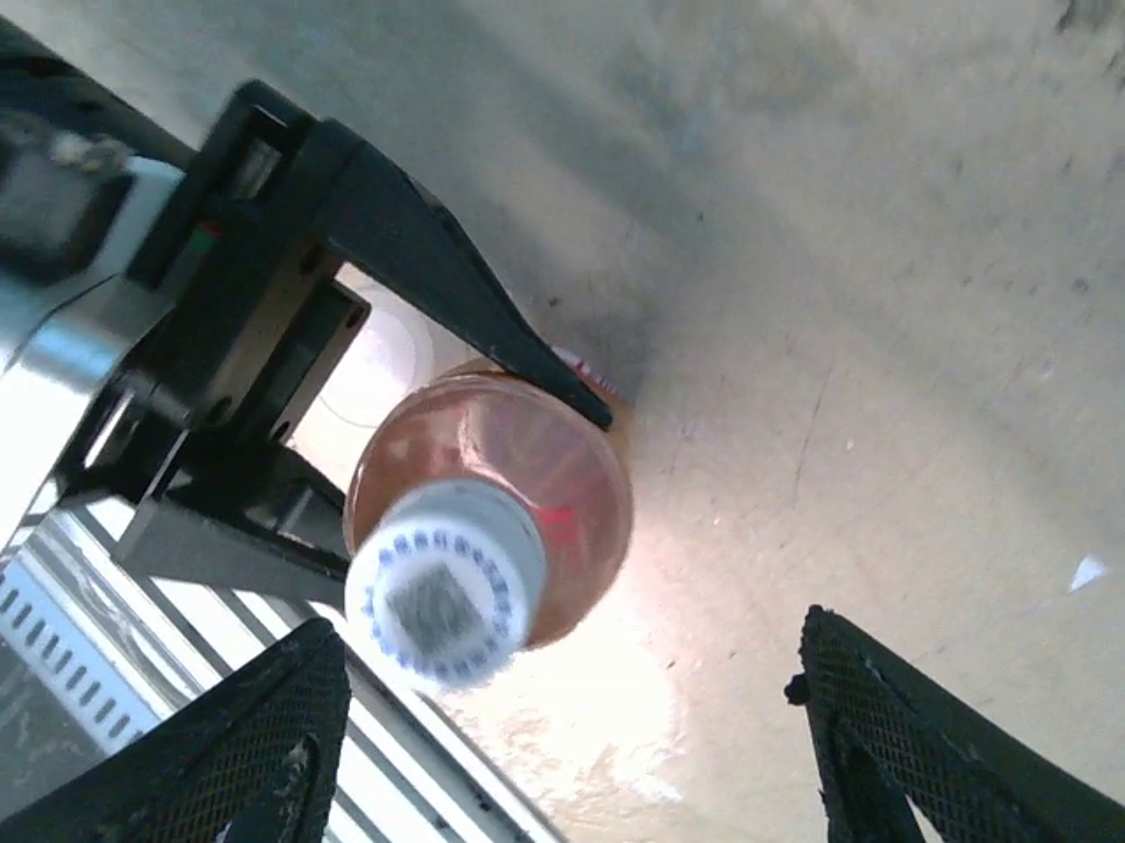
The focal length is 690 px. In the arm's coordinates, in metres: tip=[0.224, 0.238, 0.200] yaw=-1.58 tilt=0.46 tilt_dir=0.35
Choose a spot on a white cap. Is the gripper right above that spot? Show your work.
White cap: pixel (447, 580)
Going straight down, the gripper lands at: (620, 551)
Offset right in the image ≈ -0.021 m
Offset up in the image ≈ 0.008 m (as if seen from straight overhead; perspective puts the point's pixel below the landing spot)
Image right, in the arm's axes = (cos(yaw), sin(yaw)) = (cos(-1.58), sin(-1.58)) = (-0.009, -1.000)
Image up, in the arm's axes = (-sin(yaw), cos(yaw)) = (1.000, -0.009)
Move = offset right × image right + offset up × image up = -0.021 × (-0.009, -1.000) + 0.008 × (1.000, -0.009) = (0.008, 0.021) m
Target = tip + move = (0.224, 0.238) + (0.008, 0.021) = (0.232, 0.259) m
Length of the move = √(0.008² + 0.021²) = 0.022 m
Lined up (within 0.02 m)? 0.022 ≥ 0.02, so no
